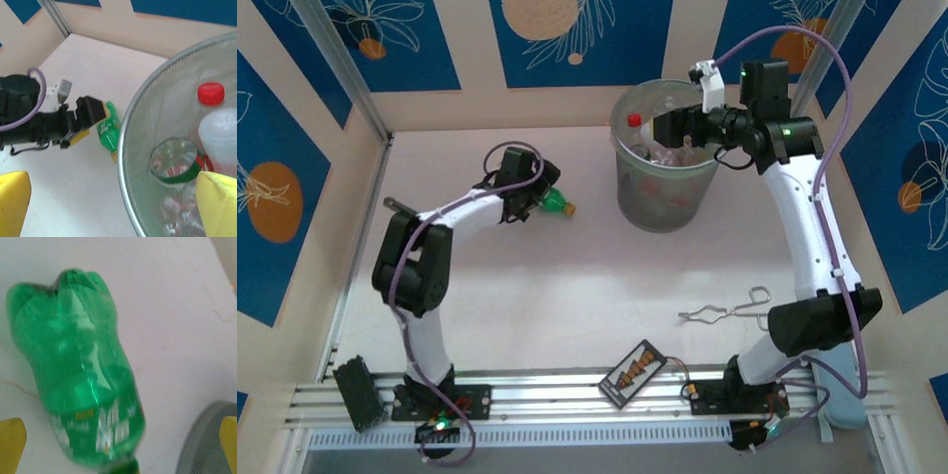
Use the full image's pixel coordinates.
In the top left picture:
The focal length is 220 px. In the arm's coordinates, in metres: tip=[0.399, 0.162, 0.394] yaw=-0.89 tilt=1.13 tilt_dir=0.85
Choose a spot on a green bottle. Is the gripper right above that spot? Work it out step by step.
Green bottle: at (110, 130)
Going straight down, the gripper lands at: (157, 222)
Gap right in the picture ≈ -0.111 m
Gap up in the picture ≈ 0.212 m
Picture right, in the arm's axes = (cos(yaw), sin(yaw)) = (cos(-0.89), sin(-0.89)) = (0.629, -0.777)
Picture up, in the arm's axes = (-sin(yaw), cos(yaw)) = (0.777, 0.629)
Move = gap right × picture right + gap up × picture up = -0.111 × (0.629, -0.777) + 0.212 × (0.777, 0.629) = (0.095, 0.220) m
Target = tip + move = (0.399, 0.162) + (0.095, 0.220) = (0.494, 0.382) m
Distance to move = √(0.095² + 0.220²) = 0.240 m
Lined up (within 0.02 m)? 0.240 ≥ 0.02, so no
